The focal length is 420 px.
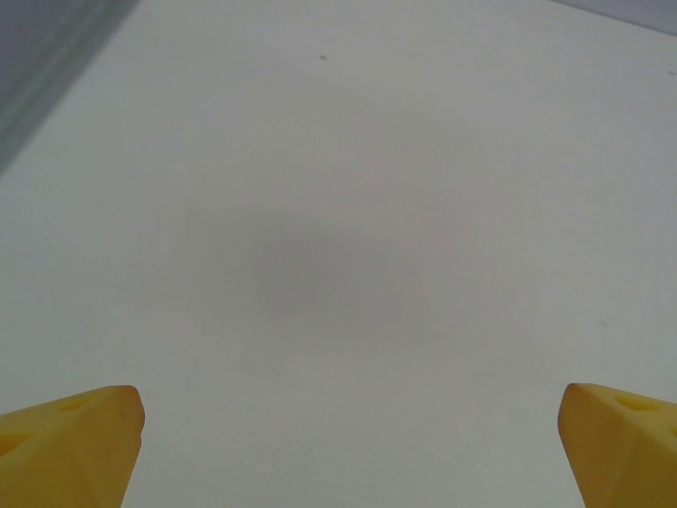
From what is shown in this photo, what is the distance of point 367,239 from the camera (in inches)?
10.13

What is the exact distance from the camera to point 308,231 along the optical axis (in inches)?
10.06

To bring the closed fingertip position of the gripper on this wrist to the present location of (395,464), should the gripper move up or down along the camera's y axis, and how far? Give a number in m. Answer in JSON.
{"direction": "down", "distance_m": 0.070}

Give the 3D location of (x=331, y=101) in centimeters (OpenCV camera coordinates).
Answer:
(-0.3, -11.1, 30.2)

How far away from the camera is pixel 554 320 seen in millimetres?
248

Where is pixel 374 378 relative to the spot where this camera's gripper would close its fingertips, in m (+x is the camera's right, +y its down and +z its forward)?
(0.019, 0.032, 0.130)

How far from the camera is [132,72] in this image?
0.29 meters

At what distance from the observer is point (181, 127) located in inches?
10.92

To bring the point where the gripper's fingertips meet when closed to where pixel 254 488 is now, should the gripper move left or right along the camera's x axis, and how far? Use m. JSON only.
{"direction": "left", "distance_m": 0.040}

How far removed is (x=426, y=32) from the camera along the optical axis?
34.6 centimetres

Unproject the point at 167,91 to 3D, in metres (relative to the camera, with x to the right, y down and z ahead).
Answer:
(-0.118, -0.114, 0.290)

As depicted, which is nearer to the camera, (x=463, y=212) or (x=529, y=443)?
(x=529, y=443)

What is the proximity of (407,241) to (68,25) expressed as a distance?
29.7 centimetres

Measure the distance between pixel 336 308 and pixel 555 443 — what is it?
0.14 meters

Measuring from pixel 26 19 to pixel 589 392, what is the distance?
0.40 meters

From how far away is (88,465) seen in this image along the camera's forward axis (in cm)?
7.6

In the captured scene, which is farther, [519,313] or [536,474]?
[519,313]

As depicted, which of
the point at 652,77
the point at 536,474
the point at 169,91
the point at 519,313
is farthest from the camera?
the point at 652,77

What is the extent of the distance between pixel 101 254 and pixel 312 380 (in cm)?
14.0

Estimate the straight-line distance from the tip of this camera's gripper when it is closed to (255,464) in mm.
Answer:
132

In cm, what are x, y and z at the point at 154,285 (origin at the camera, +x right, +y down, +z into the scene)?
(-10.1, 1.7, 23.2)

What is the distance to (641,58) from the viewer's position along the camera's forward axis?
0.36 metres

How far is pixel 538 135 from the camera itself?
309mm

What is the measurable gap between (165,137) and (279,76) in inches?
3.76

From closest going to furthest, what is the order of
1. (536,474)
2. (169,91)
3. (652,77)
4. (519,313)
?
(536,474) < (519,313) < (169,91) < (652,77)

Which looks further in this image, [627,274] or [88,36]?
[88,36]

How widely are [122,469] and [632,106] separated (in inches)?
16.29
